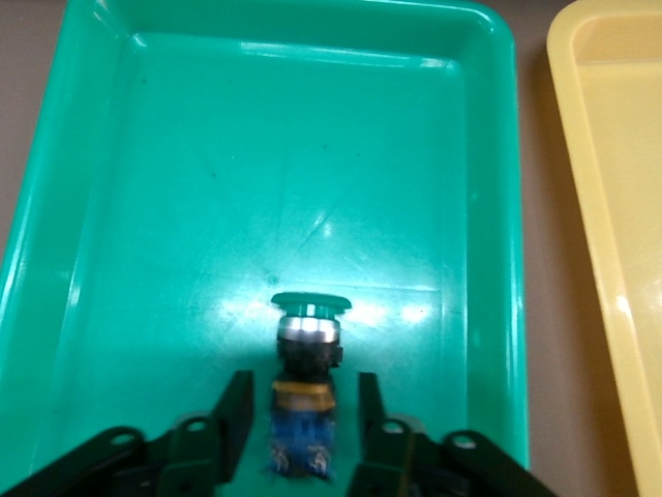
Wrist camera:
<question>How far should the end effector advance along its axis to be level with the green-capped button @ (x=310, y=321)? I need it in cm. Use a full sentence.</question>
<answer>For the fingertips to be even with the green-capped button @ (x=310, y=321), the arm must advance 1.3 centimetres.</answer>
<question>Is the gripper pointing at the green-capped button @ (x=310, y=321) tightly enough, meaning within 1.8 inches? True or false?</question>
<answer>true</answer>
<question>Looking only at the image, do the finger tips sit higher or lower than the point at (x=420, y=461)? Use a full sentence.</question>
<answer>In the image, the finger tips appear higher than the point at (x=420, y=461).</answer>
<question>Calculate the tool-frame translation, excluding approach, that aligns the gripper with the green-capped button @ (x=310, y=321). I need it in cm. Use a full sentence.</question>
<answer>To line the gripper up with the green-capped button @ (x=310, y=321) in its own frame, it should move 0.1 centimetres to the right and 2.8 centimetres up.</answer>
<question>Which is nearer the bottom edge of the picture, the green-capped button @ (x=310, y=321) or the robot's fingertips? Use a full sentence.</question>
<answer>The robot's fingertips are closer to the bottom edge than the green-capped button @ (x=310, y=321).</answer>
